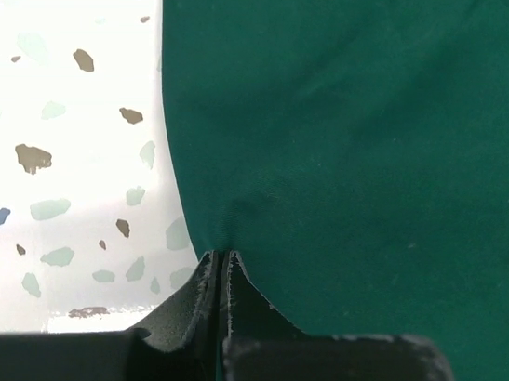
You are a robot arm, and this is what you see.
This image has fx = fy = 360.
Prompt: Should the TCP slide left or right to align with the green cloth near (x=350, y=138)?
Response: For alignment with the green cloth near (x=350, y=138), the direction of travel is right.

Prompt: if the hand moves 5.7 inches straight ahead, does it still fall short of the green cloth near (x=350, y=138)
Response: Nope

